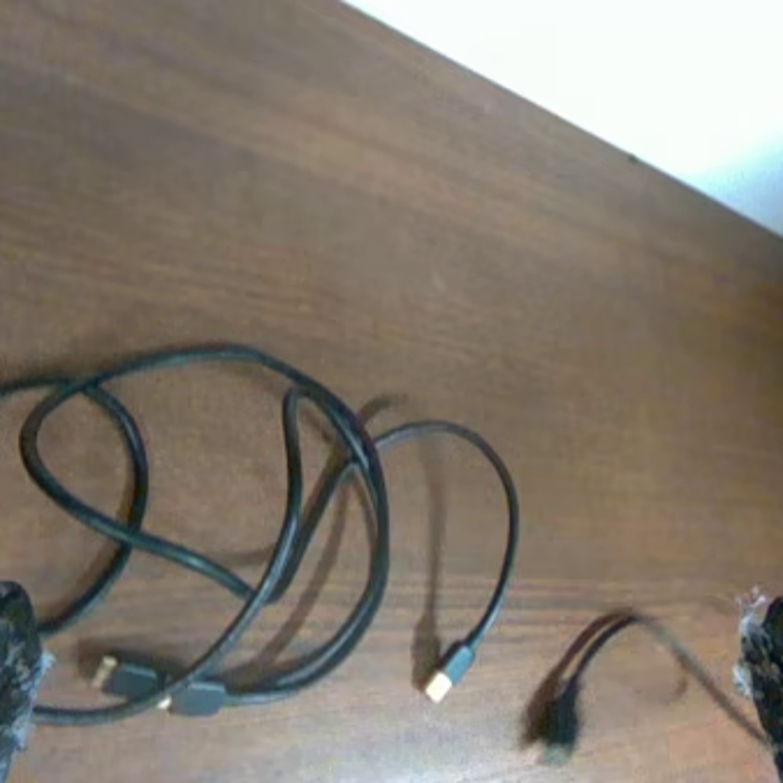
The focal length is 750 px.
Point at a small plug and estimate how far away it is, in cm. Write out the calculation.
Position in the image: (459, 656)
Opposite edges: (426, 696), (468, 649)
Size in the image = √((468 − 426)² + (696 − 649)²) = 63 px
Actual size ≈ 3.2 cm
Depth = focal length × actual size ÷ size in the image = 750 × 3.2 ÷ 63 = 38.1 cm
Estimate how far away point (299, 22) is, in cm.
48.4
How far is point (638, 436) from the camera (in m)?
0.59
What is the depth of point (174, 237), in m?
0.38
